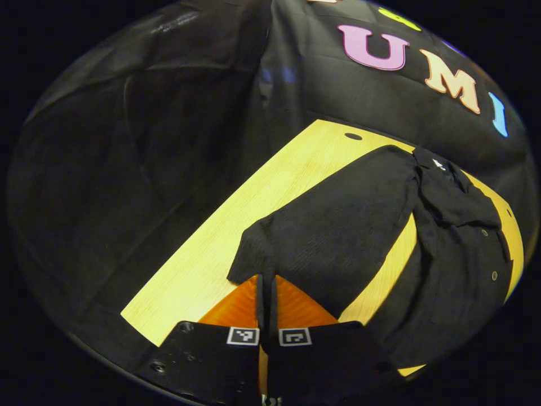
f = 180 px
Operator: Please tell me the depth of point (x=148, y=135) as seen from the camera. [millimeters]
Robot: 266 millimeters
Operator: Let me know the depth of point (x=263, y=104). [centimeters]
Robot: 69.6 centimeters
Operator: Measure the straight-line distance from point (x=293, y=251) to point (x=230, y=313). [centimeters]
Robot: 8.6 centimeters
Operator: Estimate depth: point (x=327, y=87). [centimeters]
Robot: 58.6 centimeters
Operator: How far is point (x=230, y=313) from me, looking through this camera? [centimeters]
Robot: 7.9 centimeters
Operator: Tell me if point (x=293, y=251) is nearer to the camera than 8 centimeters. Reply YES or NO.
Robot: NO
